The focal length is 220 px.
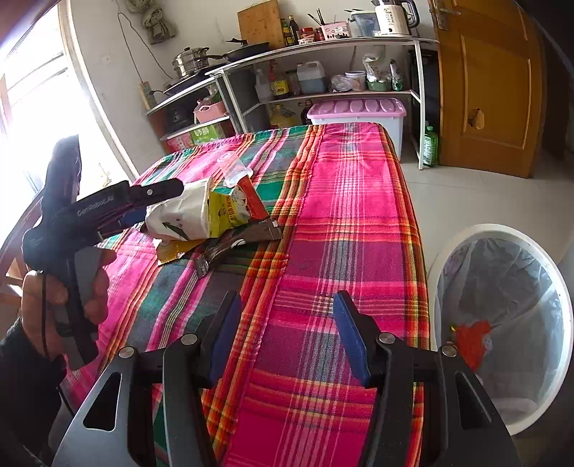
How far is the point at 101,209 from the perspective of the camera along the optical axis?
12.1 centimetres

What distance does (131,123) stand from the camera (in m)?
1.090

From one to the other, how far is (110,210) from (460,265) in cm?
37.0

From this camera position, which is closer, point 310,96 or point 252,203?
point 252,203

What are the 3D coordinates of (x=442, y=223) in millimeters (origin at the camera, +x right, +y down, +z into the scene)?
(678, -80, 777)

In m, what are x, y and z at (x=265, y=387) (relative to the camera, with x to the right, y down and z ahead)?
(-0.013, 0.092, 0.118)

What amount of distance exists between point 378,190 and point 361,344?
183mm

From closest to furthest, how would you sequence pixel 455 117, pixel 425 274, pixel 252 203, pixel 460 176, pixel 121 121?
pixel 425 274 → pixel 252 203 → pixel 455 117 → pixel 460 176 → pixel 121 121

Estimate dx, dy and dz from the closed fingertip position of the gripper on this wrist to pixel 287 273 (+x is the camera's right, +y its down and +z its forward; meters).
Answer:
(0.000, -0.011, 0.046)

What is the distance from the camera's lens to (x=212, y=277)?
0.194 meters

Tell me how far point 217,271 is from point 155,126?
5.444ft

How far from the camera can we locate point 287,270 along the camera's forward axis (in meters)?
0.177

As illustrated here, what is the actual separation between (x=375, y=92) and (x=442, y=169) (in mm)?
591

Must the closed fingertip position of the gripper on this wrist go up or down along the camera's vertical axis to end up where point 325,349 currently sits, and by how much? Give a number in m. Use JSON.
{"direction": "down", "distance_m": 0.032}

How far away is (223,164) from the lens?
11.08 inches

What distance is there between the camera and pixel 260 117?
136.0 centimetres

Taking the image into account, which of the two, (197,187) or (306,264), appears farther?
(197,187)

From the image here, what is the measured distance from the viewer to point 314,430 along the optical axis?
0.304 feet

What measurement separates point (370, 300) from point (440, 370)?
9.0cm

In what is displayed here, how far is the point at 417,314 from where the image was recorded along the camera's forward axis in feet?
0.409

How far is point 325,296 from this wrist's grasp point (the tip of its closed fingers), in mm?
37

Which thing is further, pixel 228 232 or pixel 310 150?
pixel 310 150

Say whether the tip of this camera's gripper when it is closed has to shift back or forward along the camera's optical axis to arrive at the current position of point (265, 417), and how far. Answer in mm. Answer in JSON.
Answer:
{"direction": "back", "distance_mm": 26}

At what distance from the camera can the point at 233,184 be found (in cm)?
29.8

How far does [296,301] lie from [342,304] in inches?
2.31

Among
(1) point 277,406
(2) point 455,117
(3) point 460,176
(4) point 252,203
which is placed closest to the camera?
(1) point 277,406

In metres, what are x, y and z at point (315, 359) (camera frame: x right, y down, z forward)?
(0.018, 0.074, 0.125)
